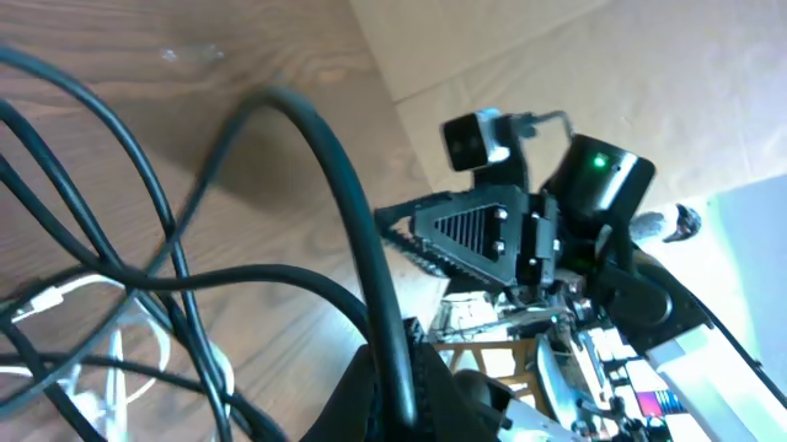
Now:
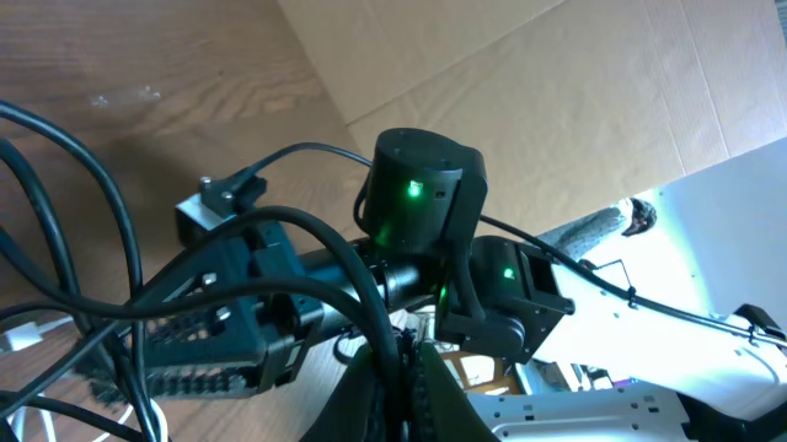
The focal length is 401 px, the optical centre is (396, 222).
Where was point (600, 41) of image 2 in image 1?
[674, 31]
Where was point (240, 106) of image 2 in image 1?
[296, 73]
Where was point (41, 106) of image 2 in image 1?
[116, 54]
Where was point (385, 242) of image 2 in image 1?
moved
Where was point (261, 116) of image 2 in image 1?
[314, 85]
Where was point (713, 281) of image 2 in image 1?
[757, 302]
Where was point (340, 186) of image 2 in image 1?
[384, 163]
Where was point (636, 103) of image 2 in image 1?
[705, 102]
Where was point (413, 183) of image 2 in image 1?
moved
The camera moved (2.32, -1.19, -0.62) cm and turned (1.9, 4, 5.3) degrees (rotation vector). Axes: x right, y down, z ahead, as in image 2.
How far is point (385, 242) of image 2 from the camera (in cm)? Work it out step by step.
In image 1: it moved, so can't triangulate
Estimated depth ~ 23.6 cm
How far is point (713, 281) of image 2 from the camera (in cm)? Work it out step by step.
In image 1: (757, 302)
Lens distortion: small
With the camera's turn undone = (757, 302) rotated by (-1.9, -4, -5.3) degrees = (717, 280)
Disparity in x = 717 - 713 = 4 px, too small to triangulate
Estimated depth ~ 293.4 cm
